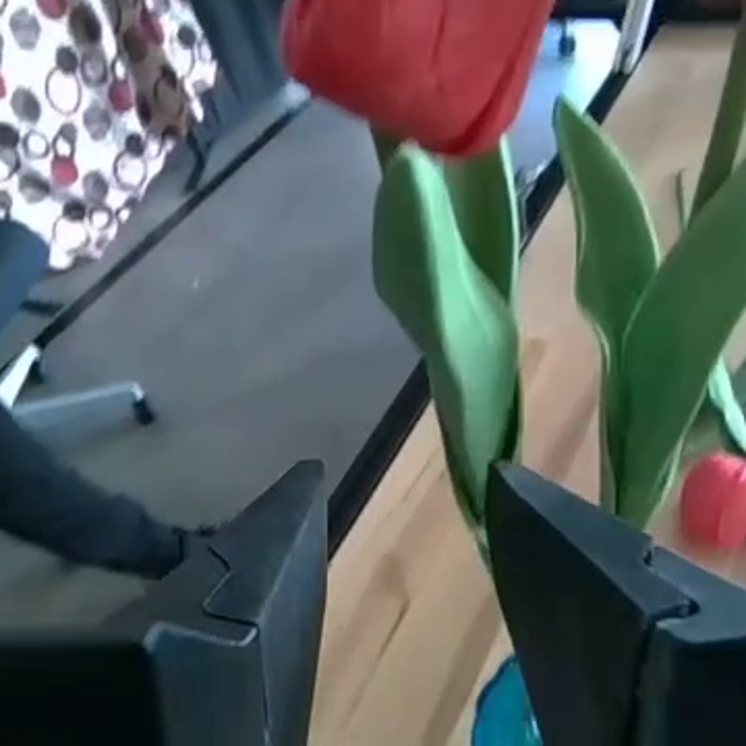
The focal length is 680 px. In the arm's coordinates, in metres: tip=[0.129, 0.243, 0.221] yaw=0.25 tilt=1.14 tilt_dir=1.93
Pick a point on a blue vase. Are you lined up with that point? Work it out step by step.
Blue vase: pixel (502, 701)
Spot straight below the gripper: (490, 724)
Error right in the picture ≈ 0.005 m
Error up in the picture ≈ 0.006 m
Picture right, in the arm's axes = (cos(yaw), sin(yaw)) = (cos(0.25), sin(0.25)) = (0.969, 0.247)
Picture up, in the arm's axes = (-sin(yaw), cos(yaw)) = (-0.247, 0.969)
Move = error right × picture right + error up × picture up = 0.005 × (0.969, 0.247) + 0.006 × (-0.247, 0.969) = (0.003, 0.007) m
Target = tip + move = (0.129, 0.243) + (0.003, 0.007) = (0.132, 0.250) m
Length of the move = √(0.003² + 0.007²) = 0.008 m
Lined up (within 0.02 m)? 0.008 < 0.02, so yes
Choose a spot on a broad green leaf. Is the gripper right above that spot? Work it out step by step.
Broad green leaf: pixel (618, 251)
Spot straight below the gripper: (490, 724)
Error right in the picture ≈ 0.039 m
Error up in the picture ≈ 0.037 m
Picture right, in the arm's axes = (cos(yaw), sin(yaw)) = (cos(0.25), sin(0.25)) = (0.969, 0.247)
Picture up, in the arm's axes = (-sin(yaw), cos(yaw)) = (-0.247, 0.969)
Move = error right × picture right + error up × picture up = 0.039 × (0.969, 0.247) + 0.037 × (-0.247, 0.969) = (0.029, 0.045) m
Target = tip + move = (0.129, 0.243) + (0.029, 0.045) = (0.158, 0.288) m
Length of the move = √(0.029² + 0.045²) = 0.054 m
Lined up (within 0.02 m)? 0.054 ≥ 0.02, so no
